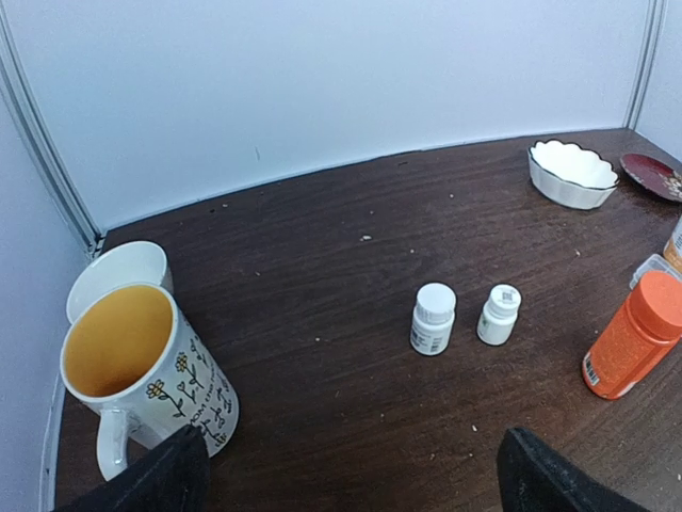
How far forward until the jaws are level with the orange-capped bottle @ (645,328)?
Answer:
Approximately 88 mm.
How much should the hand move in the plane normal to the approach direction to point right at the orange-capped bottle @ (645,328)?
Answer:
The alignment correction needed for the orange-capped bottle @ (645,328) in the gripper frame is 195 mm to the right and 25 mm down.
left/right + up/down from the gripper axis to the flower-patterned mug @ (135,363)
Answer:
It's 166 mm to the left and 77 mm down in the gripper's frame.
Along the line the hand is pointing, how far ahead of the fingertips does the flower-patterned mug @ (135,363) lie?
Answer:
Around 118 mm to go.
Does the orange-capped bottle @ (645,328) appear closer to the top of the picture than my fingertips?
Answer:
Yes.
